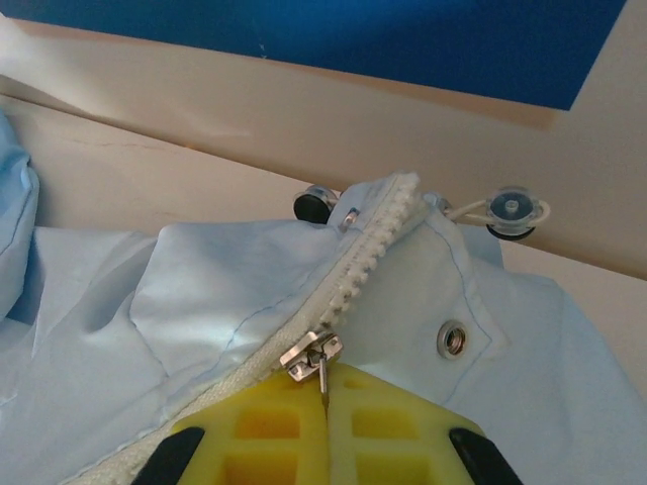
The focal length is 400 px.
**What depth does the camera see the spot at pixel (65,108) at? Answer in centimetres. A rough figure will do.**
45 cm.

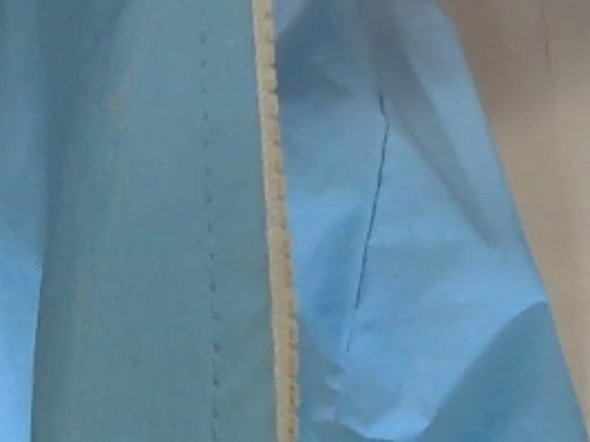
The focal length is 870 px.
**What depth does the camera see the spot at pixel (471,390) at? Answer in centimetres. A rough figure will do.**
35 cm.

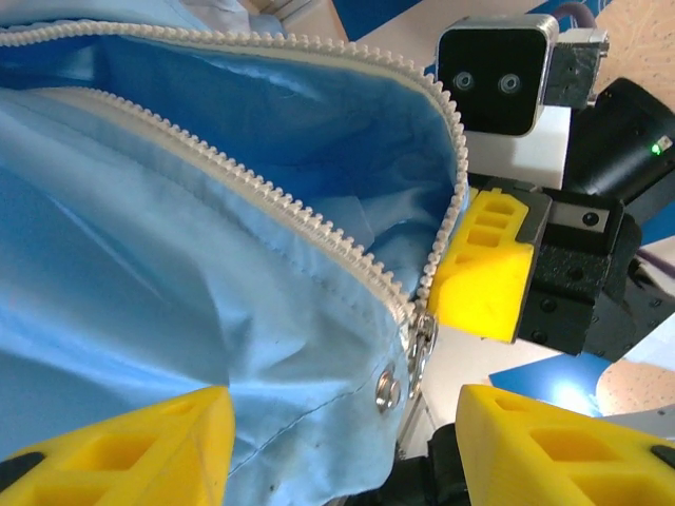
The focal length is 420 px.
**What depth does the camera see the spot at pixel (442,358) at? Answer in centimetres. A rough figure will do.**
75 cm.

